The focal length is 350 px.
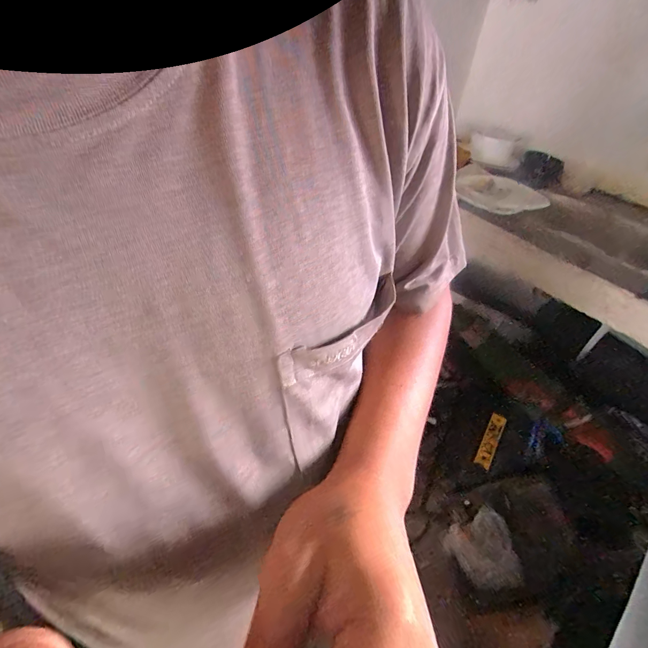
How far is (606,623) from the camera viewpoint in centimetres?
79.3

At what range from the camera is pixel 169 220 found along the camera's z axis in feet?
0.449

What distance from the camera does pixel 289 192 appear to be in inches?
6.04

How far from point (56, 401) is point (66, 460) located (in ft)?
0.092

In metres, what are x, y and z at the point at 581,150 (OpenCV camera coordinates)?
(0.764, -0.516, 0.963)

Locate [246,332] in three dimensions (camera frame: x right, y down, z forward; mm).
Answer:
(-34, 3, 157)

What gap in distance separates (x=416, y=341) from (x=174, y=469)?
0.196 m

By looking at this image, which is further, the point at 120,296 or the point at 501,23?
the point at 501,23

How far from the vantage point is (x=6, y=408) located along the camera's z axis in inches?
5.30

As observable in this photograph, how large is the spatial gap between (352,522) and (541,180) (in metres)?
1.276

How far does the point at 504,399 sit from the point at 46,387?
141.8cm

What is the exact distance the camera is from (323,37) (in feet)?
0.503

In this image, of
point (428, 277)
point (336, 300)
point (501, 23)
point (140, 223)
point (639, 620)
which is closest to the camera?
point (140, 223)

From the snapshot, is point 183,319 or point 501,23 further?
point 501,23

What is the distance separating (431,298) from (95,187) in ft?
0.826

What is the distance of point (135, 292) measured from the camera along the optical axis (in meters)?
0.138

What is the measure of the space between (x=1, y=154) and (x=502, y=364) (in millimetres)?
1471

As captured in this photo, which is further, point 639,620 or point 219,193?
point 639,620

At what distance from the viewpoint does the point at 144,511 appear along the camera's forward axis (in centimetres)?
17.5

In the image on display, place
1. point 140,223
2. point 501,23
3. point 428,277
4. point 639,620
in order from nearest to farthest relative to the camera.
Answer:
1. point 140,223
2. point 428,277
3. point 639,620
4. point 501,23

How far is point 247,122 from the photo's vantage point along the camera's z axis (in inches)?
5.65

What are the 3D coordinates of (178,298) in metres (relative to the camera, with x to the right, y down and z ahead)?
(-0.059, -0.011, 0.143)

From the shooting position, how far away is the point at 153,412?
0.522 ft
